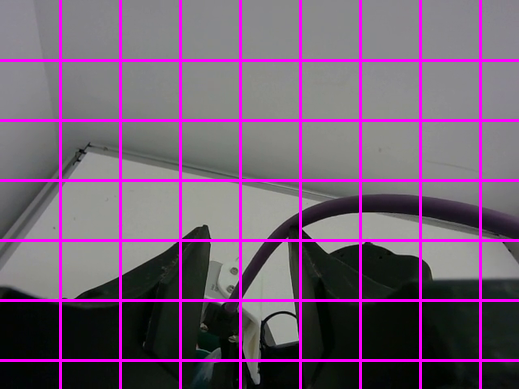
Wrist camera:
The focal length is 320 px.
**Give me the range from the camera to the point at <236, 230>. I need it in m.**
0.629 m

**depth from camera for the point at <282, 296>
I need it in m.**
0.547 m

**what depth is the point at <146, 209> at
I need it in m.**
0.608 m

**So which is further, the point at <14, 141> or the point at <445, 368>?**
The point at <14, 141>

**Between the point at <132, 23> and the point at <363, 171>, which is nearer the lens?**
The point at <132, 23>

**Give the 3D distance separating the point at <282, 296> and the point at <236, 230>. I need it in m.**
0.158 m

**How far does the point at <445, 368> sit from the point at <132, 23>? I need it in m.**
0.699 m

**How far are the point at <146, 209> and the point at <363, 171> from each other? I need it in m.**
0.531 m

